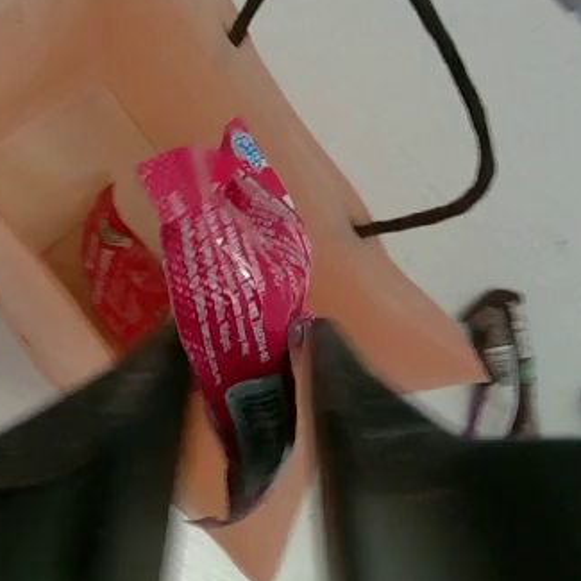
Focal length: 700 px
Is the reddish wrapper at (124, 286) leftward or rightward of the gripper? left
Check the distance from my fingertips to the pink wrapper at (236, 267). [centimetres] 3.8 centimetres
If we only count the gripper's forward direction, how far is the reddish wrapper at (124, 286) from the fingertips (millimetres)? 167 millimetres
